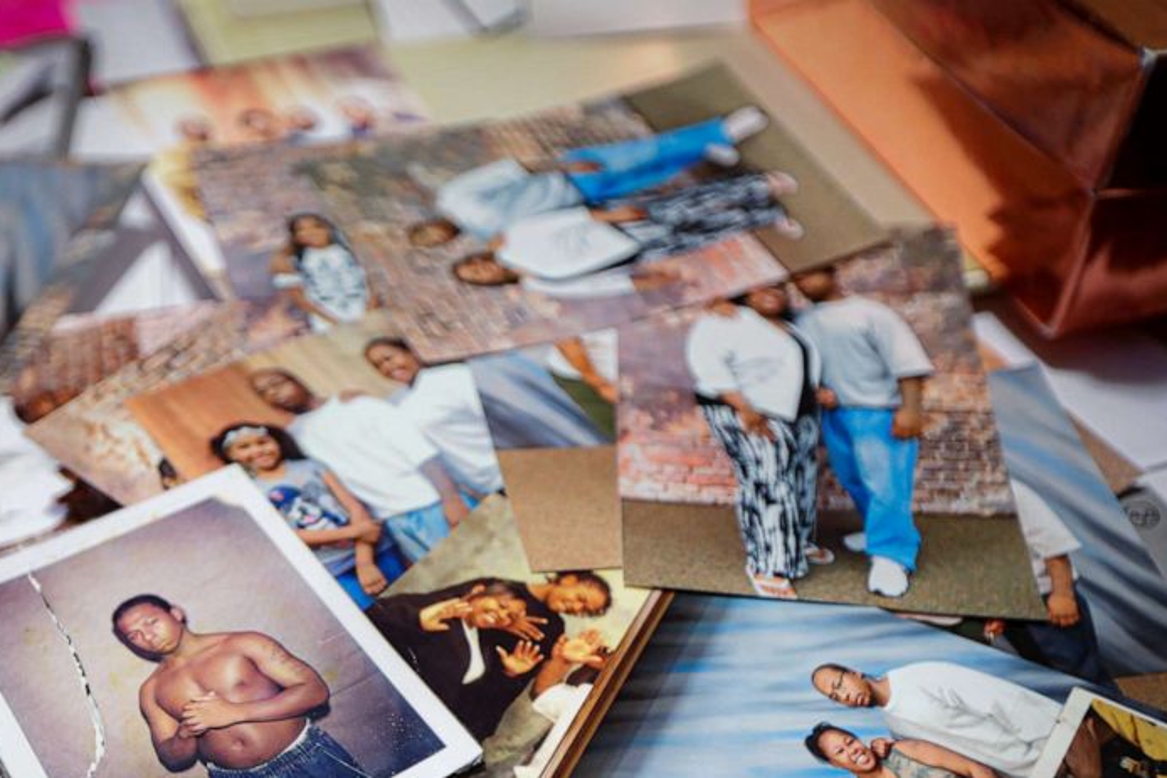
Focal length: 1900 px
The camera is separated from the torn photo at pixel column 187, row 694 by 44 cm.
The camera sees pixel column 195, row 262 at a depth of 55 cm.
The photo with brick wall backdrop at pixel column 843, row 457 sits 49 cm from the camera.
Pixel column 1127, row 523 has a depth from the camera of 48 cm.
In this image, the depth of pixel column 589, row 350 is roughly 52 cm.
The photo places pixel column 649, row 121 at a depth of 58 cm.
